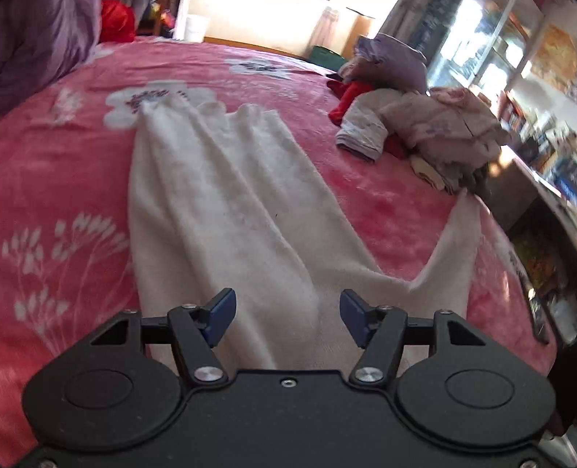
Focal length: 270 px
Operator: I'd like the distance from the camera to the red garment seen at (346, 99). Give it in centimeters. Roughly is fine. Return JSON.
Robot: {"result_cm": 61}
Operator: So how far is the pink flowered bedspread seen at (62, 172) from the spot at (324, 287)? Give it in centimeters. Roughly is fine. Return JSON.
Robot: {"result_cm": 33}
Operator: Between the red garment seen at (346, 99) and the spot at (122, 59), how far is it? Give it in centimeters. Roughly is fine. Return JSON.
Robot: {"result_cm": 59}
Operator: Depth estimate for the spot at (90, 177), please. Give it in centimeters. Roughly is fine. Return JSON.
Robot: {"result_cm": 25}
